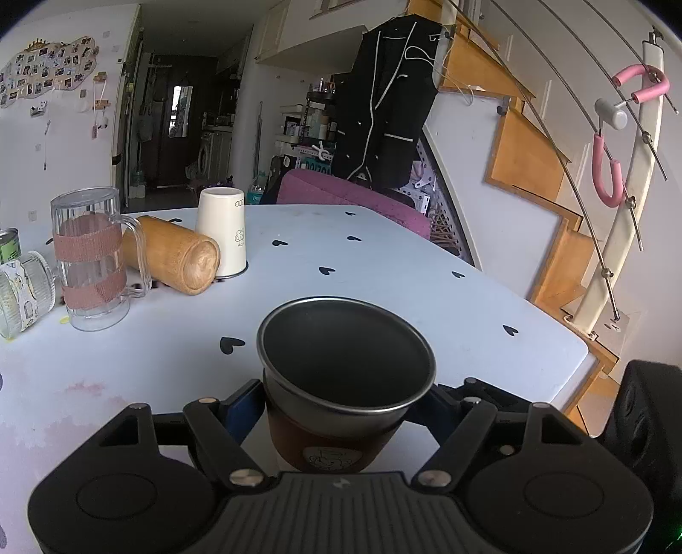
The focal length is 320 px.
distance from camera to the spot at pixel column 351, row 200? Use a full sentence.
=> The spot at pixel column 351, row 200 has a depth from the camera of 3 ft.
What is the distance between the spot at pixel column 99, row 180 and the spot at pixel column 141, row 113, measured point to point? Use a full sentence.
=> Measured point to point, the spot at pixel column 99, row 180 and the spot at pixel column 141, row 113 are 6 ft apart.
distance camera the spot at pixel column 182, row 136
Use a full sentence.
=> Looking through the camera, the spot at pixel column 182, row 136 is about 11 ft away.
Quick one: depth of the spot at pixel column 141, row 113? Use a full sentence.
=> The spot at pixel column 141, row 113 has a depth from the camera of 9 ft.
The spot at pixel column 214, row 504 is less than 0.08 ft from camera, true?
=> no
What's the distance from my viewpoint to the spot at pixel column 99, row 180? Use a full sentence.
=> The spot at pixel column 99, row 180 has a depth from the camera of 5 ft.
